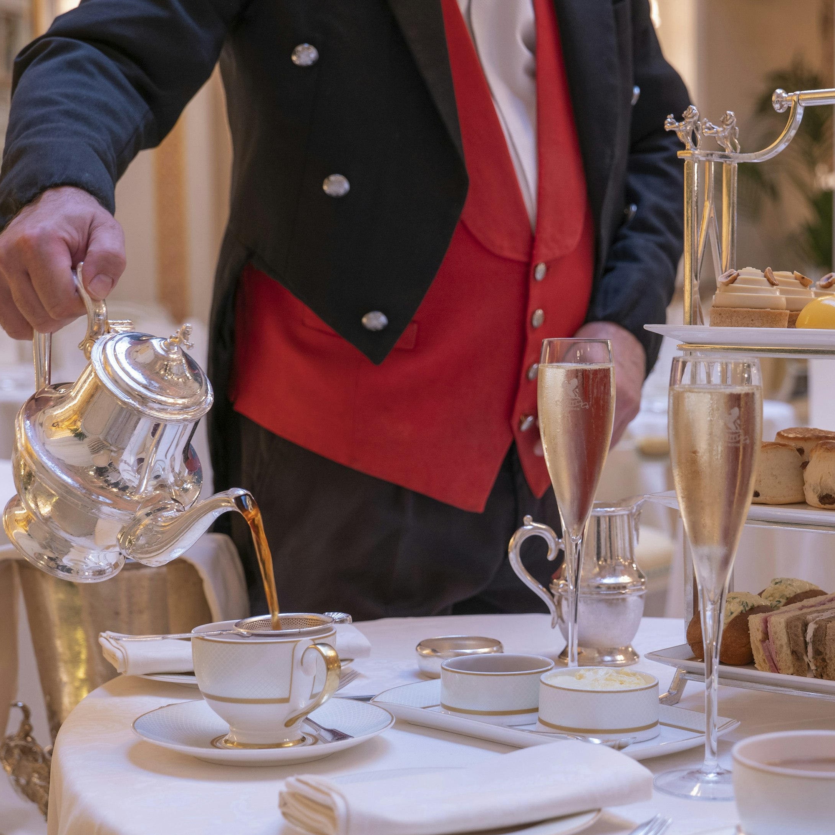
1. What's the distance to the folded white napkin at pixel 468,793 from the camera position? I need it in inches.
About 41.2 in.
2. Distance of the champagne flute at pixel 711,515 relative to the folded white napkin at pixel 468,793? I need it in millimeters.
About 205 mm.
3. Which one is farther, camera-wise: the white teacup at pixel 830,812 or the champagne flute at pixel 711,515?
The champagne flute.
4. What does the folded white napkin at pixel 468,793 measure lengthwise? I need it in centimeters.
About 17.8 cm.
